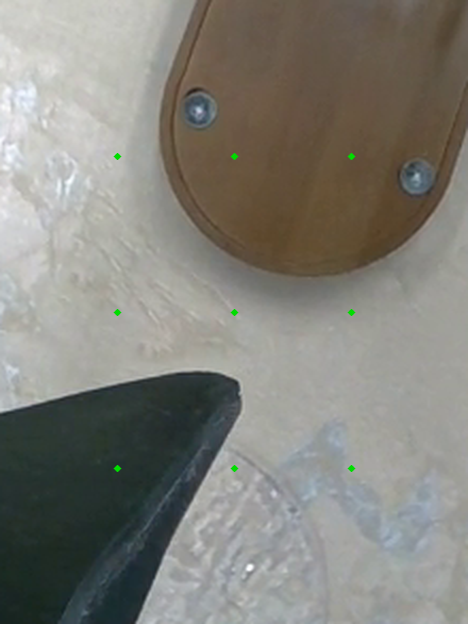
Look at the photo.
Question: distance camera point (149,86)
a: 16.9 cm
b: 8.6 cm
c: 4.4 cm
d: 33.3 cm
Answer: d

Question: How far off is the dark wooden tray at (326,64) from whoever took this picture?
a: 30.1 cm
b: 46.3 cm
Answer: a

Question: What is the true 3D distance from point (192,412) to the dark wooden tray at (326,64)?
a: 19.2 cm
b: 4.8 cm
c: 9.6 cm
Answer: a

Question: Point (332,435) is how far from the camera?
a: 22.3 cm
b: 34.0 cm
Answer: b

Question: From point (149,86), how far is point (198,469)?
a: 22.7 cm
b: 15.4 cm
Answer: a

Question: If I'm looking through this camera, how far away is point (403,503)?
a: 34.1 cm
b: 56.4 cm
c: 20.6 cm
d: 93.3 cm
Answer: a

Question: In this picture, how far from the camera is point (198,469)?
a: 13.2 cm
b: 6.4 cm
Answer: a

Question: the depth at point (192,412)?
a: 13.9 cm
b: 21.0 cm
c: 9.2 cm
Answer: a

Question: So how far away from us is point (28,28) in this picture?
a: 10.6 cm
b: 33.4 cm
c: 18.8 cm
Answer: b

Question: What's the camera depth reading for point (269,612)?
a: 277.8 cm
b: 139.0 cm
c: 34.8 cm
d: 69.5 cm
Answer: c

